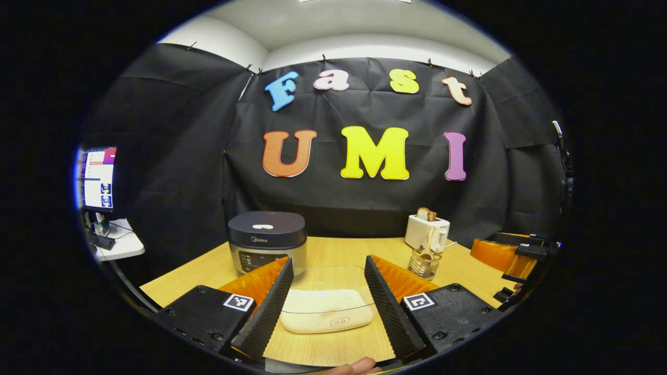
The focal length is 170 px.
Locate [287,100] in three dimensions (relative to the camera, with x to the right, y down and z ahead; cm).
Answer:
(-28.7, -64.4, 88.7)

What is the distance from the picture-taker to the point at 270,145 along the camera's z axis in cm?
86.1

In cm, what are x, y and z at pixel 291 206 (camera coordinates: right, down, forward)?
(-21.4, 10.4, 83.6)

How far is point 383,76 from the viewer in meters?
0.734

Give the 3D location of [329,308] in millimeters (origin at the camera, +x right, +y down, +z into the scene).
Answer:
(-8, 305, 280)

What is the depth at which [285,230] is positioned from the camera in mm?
370

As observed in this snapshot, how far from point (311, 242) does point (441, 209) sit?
68.6 cm

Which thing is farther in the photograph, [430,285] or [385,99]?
[385,99]

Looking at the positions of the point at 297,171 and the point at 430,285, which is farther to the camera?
the point at 297,171

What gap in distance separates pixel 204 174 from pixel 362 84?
110.9 cm

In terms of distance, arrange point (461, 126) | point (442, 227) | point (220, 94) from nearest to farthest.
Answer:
point (442, 227)
point (461, 126)
point (220, 94)

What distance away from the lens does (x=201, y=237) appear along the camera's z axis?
0.716m

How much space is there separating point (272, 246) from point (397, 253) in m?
0.511

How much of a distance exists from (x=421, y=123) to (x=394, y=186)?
0.409 metres

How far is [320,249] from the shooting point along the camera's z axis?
0.677 m

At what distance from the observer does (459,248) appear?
1.830 feet

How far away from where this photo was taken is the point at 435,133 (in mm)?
697

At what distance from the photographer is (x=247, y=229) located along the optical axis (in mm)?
341

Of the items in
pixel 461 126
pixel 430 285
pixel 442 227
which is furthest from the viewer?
pixel 461 126

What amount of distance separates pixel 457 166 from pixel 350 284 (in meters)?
0.787

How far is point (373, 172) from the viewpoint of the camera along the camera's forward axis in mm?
780

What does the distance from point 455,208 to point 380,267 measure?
31.82 inches

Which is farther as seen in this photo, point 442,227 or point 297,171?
point 297,171
